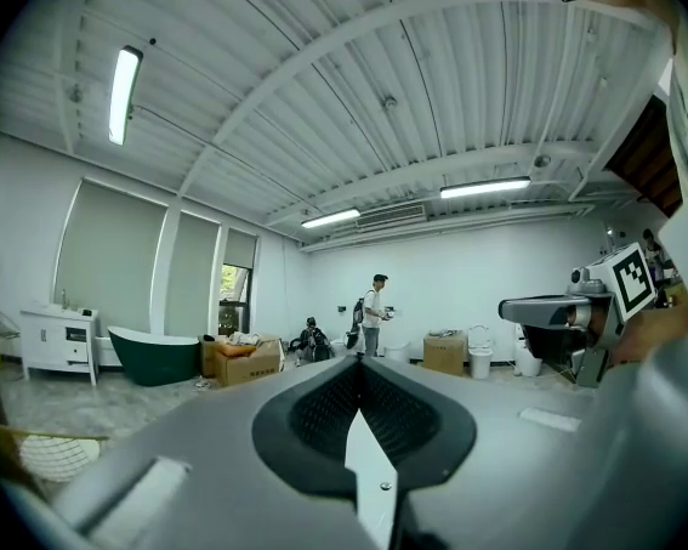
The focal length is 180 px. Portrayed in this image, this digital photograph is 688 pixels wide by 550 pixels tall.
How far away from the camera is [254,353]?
82.46 inches

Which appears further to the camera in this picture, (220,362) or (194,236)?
(194,236)

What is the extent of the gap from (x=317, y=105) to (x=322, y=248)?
10.075ft

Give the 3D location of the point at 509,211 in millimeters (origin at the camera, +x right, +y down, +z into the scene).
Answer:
(2563, -992, 2153)

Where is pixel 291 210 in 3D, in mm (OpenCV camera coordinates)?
(-902, -1100, 3006)

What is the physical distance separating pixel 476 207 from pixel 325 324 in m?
3.915

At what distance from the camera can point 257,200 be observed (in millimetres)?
2861

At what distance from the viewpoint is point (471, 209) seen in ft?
9.286

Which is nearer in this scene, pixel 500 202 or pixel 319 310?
pixel 500 202

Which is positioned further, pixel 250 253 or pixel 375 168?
pixel 250 253

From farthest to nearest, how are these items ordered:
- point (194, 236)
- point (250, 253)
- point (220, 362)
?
1. point (250, 253)
2. point (194, 236)
3. point (220, 362)

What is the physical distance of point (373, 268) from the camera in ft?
12.155

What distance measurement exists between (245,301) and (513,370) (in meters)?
4.893

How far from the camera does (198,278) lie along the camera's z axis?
8.560ft

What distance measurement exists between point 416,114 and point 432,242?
2272mm

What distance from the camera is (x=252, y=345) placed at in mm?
2144

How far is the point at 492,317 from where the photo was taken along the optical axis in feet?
7.968

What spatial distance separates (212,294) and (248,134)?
97.06 inches

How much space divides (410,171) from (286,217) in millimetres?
2160

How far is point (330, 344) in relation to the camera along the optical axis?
3177 millimetres

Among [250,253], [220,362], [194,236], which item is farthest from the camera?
[250,253]

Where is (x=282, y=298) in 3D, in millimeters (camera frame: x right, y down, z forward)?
(-1355, 504, 3918)

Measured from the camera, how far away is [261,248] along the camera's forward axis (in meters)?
3.597
